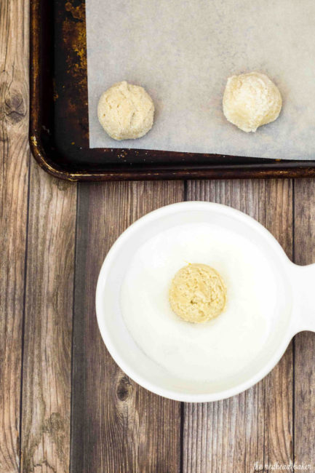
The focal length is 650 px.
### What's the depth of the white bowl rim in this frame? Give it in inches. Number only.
16.9

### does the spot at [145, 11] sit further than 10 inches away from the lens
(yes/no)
Yes

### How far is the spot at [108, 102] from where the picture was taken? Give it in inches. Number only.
18.1

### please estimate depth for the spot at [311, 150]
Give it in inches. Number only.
18.3

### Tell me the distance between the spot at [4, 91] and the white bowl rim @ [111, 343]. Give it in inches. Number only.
8.1

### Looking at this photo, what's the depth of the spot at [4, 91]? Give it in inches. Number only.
19.1

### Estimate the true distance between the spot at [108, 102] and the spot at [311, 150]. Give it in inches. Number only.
5.8

